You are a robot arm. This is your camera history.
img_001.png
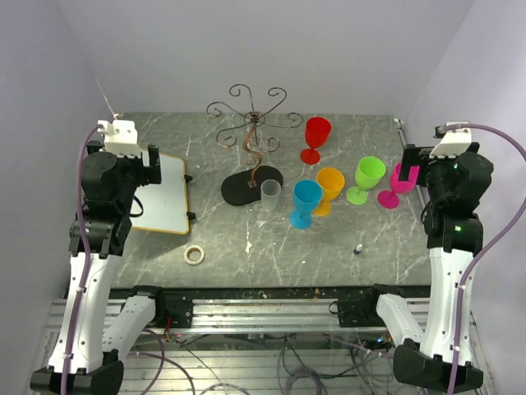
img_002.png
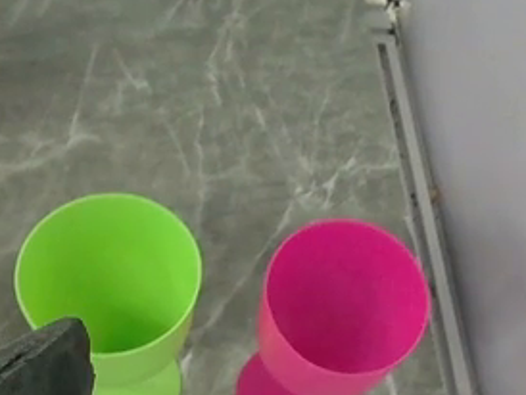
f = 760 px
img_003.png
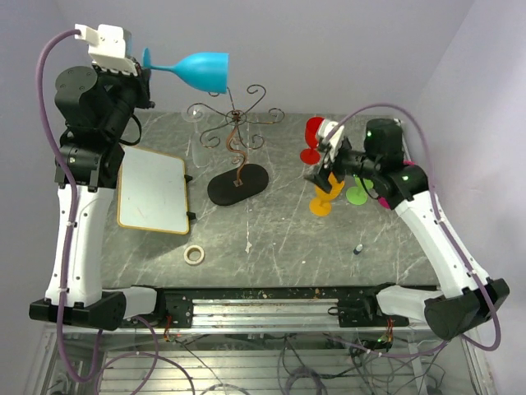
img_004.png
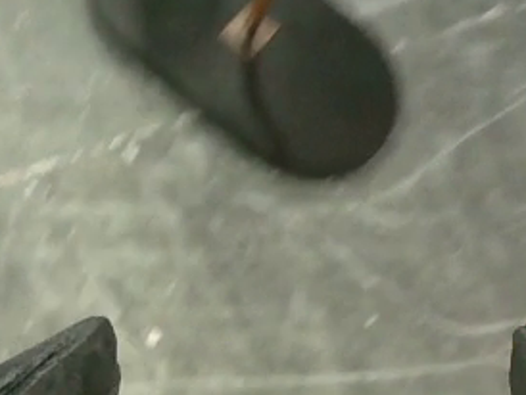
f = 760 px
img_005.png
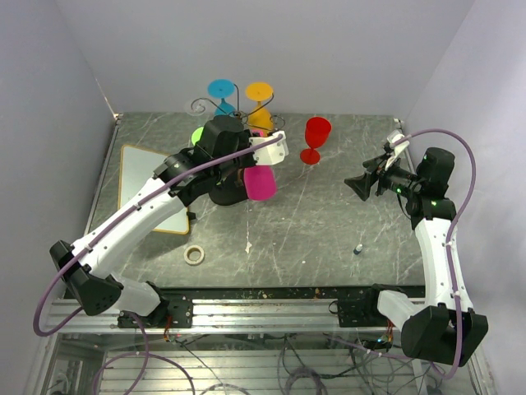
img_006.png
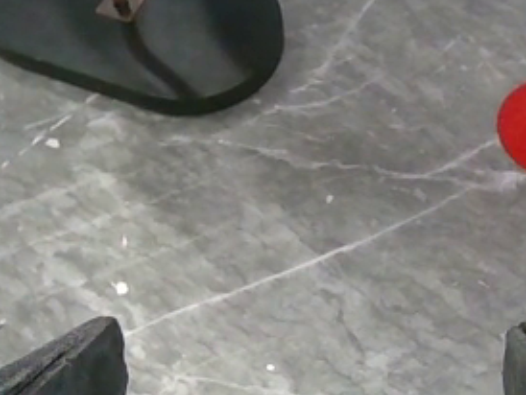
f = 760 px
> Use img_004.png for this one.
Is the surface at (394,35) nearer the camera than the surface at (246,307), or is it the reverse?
Out of the surface at (394,35) and the surface at (246,307), closest to the camera is the surface at (246,307).
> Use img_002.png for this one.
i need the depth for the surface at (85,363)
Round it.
Measured from the camera, the surface at (85,363) is 15 cm away.
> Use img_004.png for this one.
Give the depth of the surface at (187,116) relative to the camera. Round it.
The surface at (187,116) appears at a camera distance of 48 cm.
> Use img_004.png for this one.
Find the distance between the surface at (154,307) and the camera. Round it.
The photo places the surface at (154,307) at a depth of 44 cm.
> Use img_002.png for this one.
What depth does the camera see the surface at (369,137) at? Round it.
The distance from the camera to the surface at (369,137) is 63 cm.
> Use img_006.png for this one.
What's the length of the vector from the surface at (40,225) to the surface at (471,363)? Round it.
Measured point to point, the surface at (40,225) and the surface at (471,363) are 26 cm apart.
